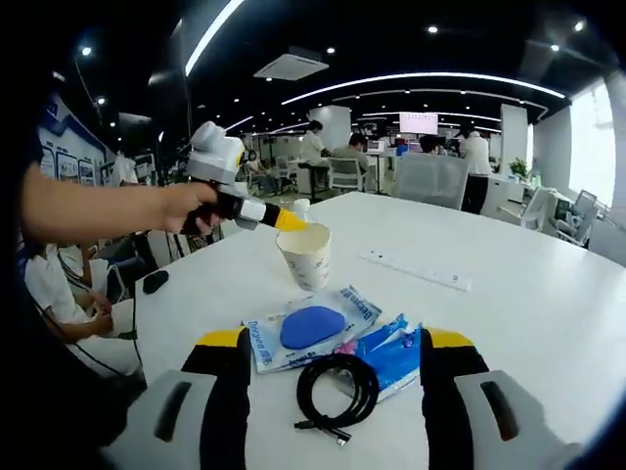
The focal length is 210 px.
Q: Which is the more faraway one, the paper cup at pixel (304, 255) or the spot at pixel (499, 263)?
A: the spot at pixel (499, 263)
Q: How far apart, point to point, are the paper cup at pixel (304, 255) and the spot at pixel (195, 181), in centimetres?
A: approx. 16.8 cm
Q: how far is the spot at pixel (499, 263) from the spot at pixel (413, 282) in real life
Give it in centimetres.
A: approx. 30.8 cm
